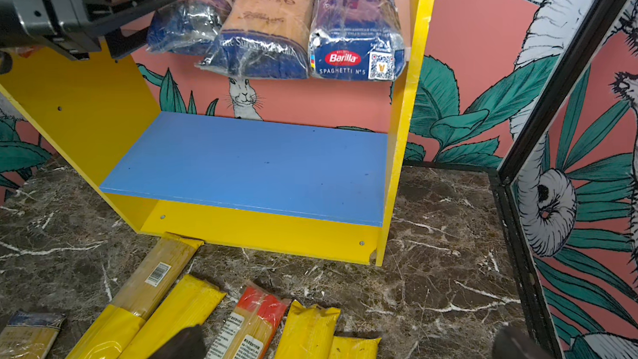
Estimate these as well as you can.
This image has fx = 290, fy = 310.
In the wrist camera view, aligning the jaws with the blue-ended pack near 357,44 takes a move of 0.2 inches right and 2.8 inches up.
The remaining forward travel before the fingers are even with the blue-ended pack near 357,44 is 6.3 inches.
